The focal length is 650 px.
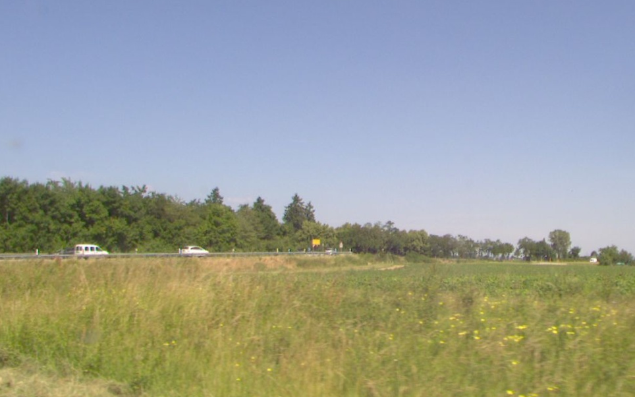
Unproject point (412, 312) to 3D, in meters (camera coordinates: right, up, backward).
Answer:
(1.43, -1.64, -9.55)

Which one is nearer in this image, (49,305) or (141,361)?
(141,361)

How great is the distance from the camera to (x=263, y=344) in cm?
812

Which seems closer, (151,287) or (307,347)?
(307,347)

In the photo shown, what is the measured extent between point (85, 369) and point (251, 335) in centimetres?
205

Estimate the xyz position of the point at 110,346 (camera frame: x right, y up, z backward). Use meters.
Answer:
(-2.75, -1.93, -9.17)

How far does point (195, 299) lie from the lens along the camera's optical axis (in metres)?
11.5

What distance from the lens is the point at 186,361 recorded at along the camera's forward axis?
8.08 metres

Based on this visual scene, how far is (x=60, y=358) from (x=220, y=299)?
7.82ft

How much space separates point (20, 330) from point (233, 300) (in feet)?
9.65

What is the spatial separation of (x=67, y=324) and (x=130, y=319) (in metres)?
0.84

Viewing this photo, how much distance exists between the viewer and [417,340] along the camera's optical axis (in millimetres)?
8279

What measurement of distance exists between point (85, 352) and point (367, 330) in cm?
377

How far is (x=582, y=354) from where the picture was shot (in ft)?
21.5

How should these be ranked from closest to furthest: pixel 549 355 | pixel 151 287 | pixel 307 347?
pixel 549 355 < pixel 307 347 < pixel 151 287

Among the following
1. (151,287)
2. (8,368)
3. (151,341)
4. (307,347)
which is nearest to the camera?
(307,347)

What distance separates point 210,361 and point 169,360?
1.87ft

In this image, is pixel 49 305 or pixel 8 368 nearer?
pixel 8 368

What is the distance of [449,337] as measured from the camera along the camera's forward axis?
8228mm

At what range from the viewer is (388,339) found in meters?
8.05

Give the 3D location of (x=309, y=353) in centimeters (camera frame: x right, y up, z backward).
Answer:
(-8, -192, -832)

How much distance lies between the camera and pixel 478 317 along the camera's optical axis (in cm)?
864

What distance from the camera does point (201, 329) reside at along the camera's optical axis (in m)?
8.81
